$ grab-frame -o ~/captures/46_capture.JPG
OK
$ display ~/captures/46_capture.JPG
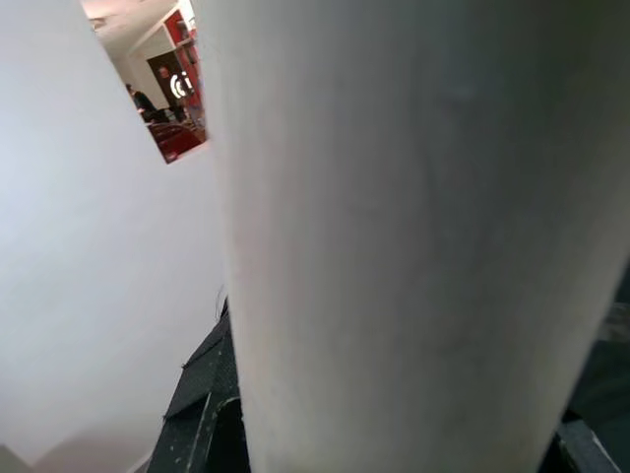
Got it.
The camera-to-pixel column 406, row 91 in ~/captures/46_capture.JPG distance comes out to 4.5 centimetres.
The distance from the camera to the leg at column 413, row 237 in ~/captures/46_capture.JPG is 4.9 centimetres.
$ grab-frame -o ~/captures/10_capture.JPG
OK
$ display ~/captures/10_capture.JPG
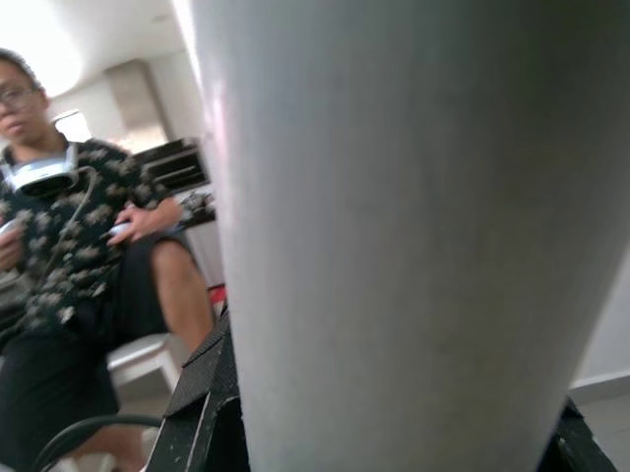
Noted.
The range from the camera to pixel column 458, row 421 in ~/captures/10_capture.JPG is 6.1 centimetres.
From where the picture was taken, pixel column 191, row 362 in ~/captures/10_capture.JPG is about 8.0 centimetres away.
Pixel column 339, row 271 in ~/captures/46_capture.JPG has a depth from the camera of 5.2 centimetres.
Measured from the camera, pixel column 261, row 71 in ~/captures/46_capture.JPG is 4.8 centimetres away.
